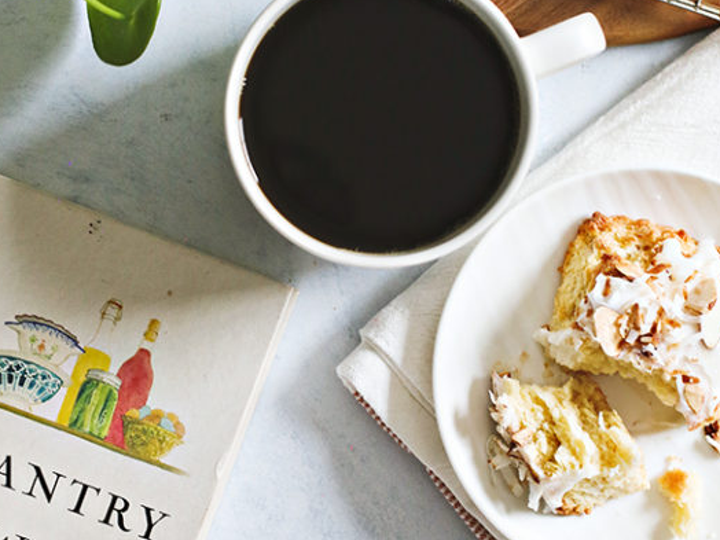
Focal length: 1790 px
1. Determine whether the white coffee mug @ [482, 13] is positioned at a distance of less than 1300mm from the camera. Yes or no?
Yes
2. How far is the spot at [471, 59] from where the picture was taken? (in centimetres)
It's 55.4cm away.
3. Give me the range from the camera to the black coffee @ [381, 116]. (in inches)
Its depth is about 21.8in.
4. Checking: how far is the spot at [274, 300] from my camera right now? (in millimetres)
Depth: 599mm.
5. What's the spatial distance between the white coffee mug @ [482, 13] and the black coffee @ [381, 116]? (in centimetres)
It comes to 4.4cm.
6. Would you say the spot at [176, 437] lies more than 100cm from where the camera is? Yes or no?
No
